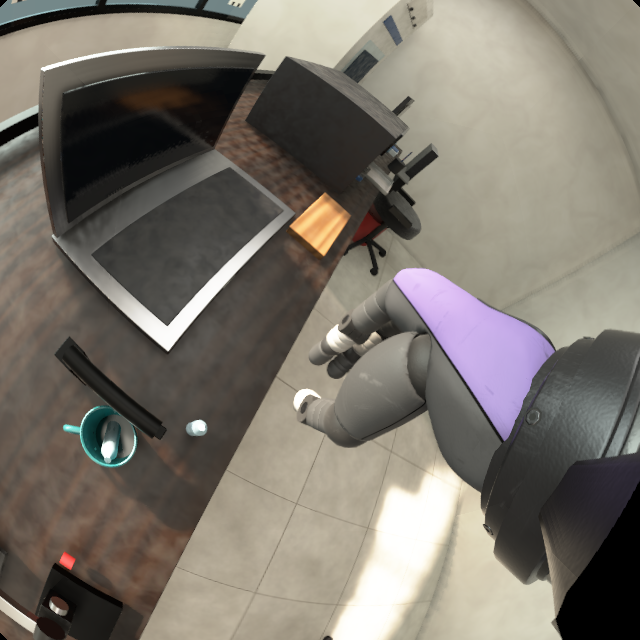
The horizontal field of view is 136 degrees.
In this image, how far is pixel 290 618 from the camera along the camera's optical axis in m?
0.846

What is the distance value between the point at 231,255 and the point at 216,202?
0.166m

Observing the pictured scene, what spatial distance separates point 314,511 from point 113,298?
58.40 inches

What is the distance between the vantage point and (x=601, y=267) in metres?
1.942

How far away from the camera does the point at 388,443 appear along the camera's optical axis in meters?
1.799

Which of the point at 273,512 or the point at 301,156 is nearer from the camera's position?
the point at 301,156

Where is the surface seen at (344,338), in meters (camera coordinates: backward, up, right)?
(-0.157, -0.011, 0.014)

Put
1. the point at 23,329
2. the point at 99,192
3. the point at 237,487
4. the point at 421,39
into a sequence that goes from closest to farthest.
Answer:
1. the point at 23,329
2. the point at 99,192
3. the point at 237,487
4. the point at 421,39

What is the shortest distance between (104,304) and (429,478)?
244.3cm

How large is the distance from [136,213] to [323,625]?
2.210 metres

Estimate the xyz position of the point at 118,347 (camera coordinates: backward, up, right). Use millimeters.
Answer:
(-379, -48, -352)

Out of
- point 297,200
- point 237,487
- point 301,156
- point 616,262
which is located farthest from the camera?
point 616,262

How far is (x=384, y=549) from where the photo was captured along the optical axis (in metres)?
1.380

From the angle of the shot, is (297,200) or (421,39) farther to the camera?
(421,39)

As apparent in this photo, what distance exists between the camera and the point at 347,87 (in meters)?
0.833

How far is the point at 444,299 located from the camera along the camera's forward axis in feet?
0.276

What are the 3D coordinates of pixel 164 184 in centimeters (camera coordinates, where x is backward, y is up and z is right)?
(-52.9, 33.3, -38.2)

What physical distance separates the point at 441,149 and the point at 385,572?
3.772 m

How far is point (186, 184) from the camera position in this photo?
0.569 meters

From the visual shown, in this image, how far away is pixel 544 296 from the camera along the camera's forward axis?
103.72 inches

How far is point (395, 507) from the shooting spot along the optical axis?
62.54 inches

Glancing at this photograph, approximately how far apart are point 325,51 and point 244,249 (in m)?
1.581

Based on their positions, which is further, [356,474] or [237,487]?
[356,474]
